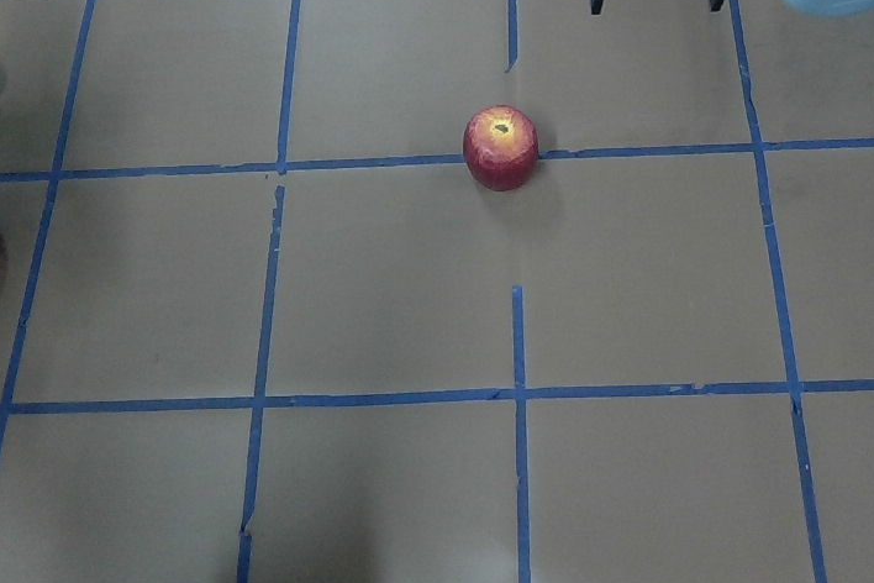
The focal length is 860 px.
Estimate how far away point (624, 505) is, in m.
0.742
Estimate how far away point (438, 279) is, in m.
0.834
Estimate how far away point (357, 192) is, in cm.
87.4
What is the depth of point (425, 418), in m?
0.778
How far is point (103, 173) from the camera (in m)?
0.902
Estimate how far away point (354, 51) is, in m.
0.946
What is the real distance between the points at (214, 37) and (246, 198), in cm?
20.7
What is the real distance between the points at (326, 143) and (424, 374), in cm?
26.5
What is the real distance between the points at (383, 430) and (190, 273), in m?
0.252
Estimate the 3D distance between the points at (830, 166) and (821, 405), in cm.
23.7
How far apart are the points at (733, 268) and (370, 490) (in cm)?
39.2
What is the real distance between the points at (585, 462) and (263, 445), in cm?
28.8
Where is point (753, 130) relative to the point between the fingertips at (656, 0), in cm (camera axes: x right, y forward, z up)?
14.0, 21.6, -9.0
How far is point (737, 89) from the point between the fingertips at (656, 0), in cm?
27.4
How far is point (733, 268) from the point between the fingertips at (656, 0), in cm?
29.6
